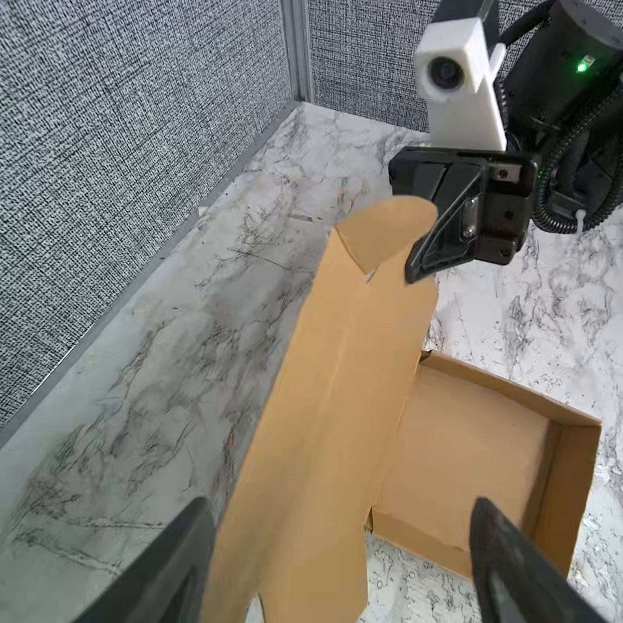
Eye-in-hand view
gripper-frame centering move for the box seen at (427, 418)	98 millimetres to the right, then 165 millimetres down.
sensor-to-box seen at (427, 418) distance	364 millimetres.
